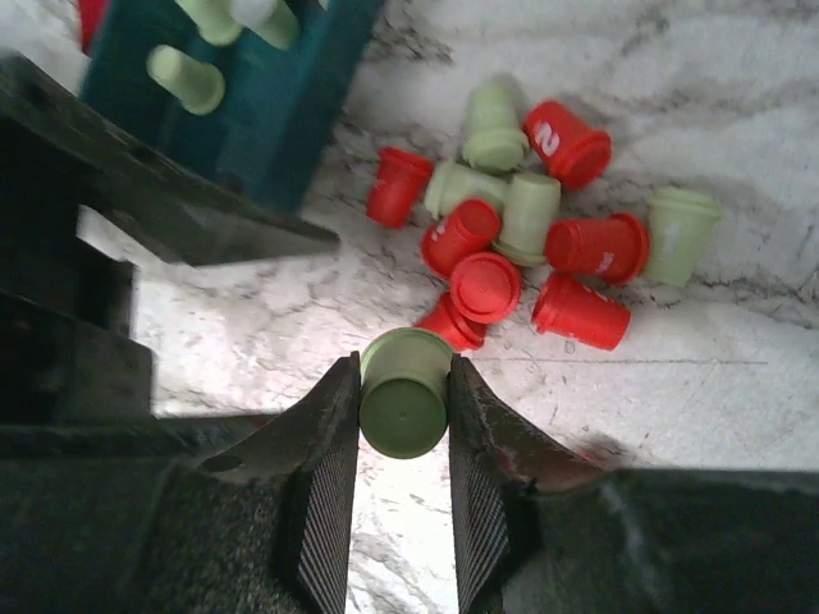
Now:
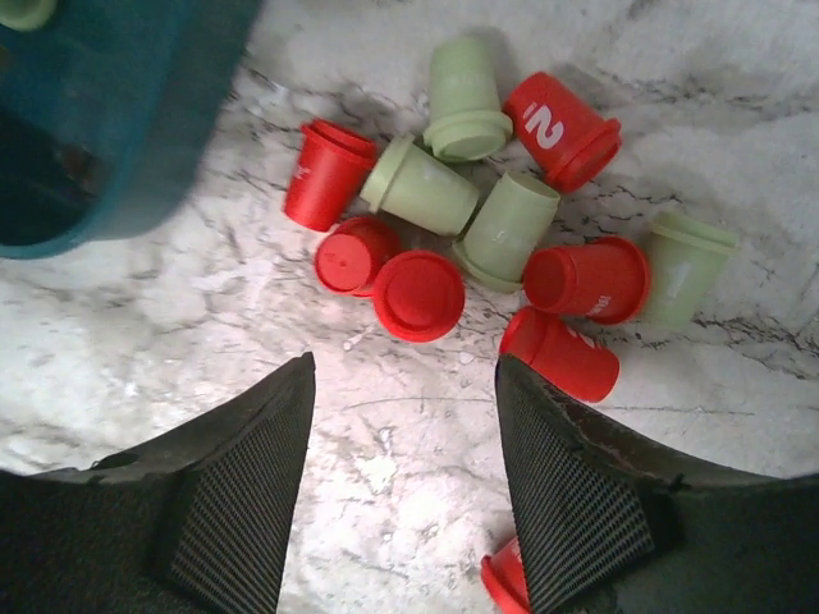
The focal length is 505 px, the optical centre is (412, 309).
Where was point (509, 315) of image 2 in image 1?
[541, 286]
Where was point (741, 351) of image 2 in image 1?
[748, 307]
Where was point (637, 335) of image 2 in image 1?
[652, 298]
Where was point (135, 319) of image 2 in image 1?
[258, 307]
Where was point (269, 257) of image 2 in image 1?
[356, 254]
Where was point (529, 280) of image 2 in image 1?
[548, 252]
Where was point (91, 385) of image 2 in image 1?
[225, 359]
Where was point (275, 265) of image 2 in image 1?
[360, 259]
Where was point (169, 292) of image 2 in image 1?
[283, 285]
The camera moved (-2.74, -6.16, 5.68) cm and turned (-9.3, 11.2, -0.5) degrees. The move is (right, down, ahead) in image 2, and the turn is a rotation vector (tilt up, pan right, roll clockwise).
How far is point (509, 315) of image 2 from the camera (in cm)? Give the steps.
Same point in image 1: (541, 286)
Lens distortion: small
With the camera's turn undone = (541, 286) rotated by (9.3, -11.2, 0.5) degrees = (442, 205)
Parallax in y = 205 − 315 = -110 px
Pixels from centre = 205 − 309 = -104 px
Depth = (focal length × move down − pixels from centre × move ahead) ÷ parallax = (505 × (-6.16) − (-104) × 5.68) ÷ (-110) = (-3110.8 − (-590.72)) ÷ (-110) = -2520.08 ÷ (-110) = 22.9 cm
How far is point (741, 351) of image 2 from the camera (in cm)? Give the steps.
Same point in image 1: (748, 307)
Lens distortion: small
With the camera's turn undone = (748, 307) rotated by (9.3, -11.2, 0.5) degrees = (624, 231)
Parallax in y = 231 − 351 = -120 px
Pixels from centre = 231 − 309 = -78 px
Depth = (focal length × move down − pixels from centre × move ahead) ÷ parallax = (505 × (-6.16) − (-78) × 5.68) ÷ (-120) = (-3110.8 − (-443.04)) ÷ (-120) = -2667.76 ÷ (-120) = 22.2 cm
